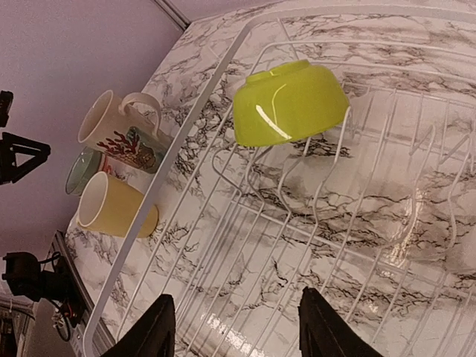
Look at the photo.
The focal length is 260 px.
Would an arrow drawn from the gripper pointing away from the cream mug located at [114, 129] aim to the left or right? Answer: right
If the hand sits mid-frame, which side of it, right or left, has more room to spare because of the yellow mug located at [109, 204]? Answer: right
